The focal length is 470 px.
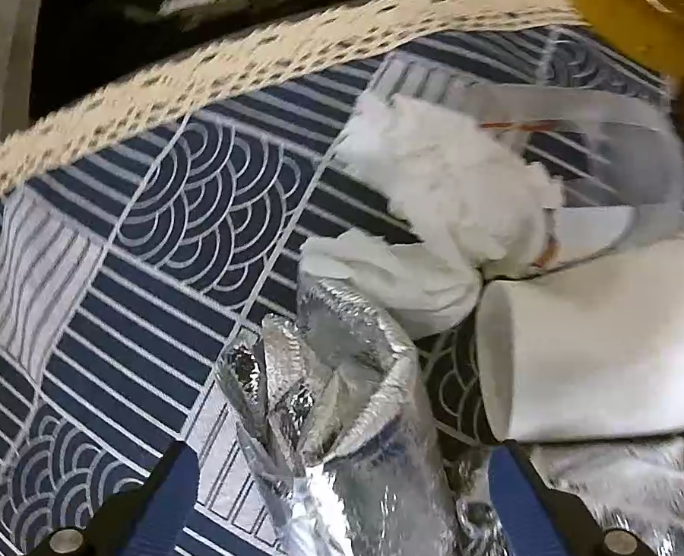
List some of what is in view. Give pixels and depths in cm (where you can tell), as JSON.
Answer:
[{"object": "blue-and-white patterned tablecloth", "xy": [208, 250], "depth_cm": 19.5}, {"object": "white paper cup", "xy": [625, 343], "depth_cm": 12.6}, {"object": "crumpled silver foil wrapper", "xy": [344, 433]}, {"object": "clear plastic cup", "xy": [625, 145]}]

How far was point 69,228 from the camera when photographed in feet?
0.657

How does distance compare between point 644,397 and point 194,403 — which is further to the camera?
point 194,403

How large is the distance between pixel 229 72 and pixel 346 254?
4.95 inches

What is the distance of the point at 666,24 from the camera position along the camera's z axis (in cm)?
18.1

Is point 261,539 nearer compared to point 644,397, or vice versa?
point 644,397

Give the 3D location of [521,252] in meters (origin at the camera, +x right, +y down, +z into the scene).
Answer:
(0.062, -0.010, 0.155)

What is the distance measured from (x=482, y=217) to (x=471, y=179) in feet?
0.048

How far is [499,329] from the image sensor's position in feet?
0.460

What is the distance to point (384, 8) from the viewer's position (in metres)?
0.226

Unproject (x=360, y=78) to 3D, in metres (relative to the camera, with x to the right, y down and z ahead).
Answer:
(0.009, -0.098, 0.216)

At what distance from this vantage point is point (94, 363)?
0.183 m

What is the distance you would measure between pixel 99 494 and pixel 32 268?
113mm

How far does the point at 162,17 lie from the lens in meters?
0.300

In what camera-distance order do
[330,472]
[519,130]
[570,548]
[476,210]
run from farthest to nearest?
[519,130]
[476,210]
[330,472]
[570,548]

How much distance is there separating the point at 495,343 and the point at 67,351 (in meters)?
0.179

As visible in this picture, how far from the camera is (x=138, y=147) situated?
0.689 feet

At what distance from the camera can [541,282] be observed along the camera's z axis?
5.65 inches
